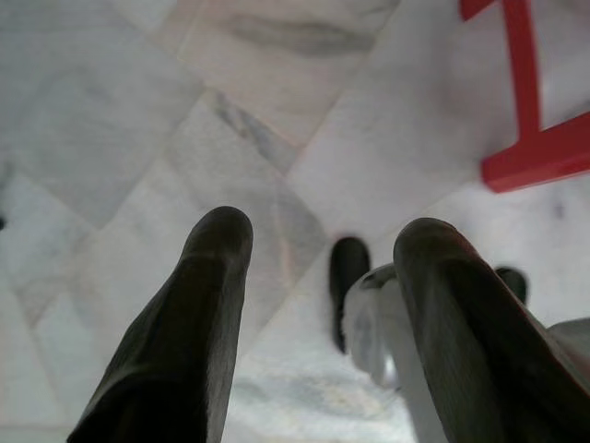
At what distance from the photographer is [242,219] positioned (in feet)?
0.336

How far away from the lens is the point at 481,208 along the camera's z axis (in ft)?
2.079

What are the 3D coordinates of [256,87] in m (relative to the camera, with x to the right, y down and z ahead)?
(-0.069, -0.231, 0.642)

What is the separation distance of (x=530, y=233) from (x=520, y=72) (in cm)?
26.9

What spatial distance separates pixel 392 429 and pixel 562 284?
15.13 inches

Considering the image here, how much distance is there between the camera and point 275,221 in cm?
64.5

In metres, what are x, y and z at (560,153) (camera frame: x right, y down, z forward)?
(0.326, -0.085, 0.460)

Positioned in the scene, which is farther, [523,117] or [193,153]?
[193,153]

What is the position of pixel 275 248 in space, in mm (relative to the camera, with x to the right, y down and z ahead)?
(-38, 45, 646)

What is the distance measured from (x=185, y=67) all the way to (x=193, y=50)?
0.107 feet

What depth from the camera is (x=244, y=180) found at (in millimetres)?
646

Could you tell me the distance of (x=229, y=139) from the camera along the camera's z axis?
646 mm

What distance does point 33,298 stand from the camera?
2.192ft

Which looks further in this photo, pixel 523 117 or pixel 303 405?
pixel 303 405

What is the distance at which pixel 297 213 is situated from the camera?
64.4 cm

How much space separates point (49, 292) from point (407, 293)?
0.747 meters

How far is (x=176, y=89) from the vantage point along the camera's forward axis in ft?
2.124

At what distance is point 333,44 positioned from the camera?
2.087 ft

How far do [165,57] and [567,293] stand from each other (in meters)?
0.802

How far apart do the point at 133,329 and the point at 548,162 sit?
556 millimetres
